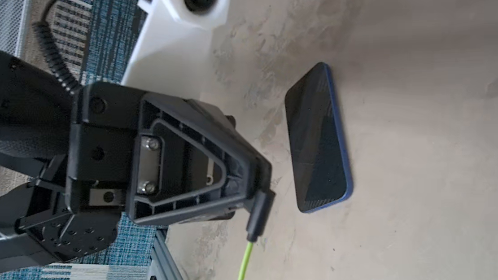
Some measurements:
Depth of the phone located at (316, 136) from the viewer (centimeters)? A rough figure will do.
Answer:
~33 cm.
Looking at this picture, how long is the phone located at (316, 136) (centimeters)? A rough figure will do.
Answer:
~15 cm.
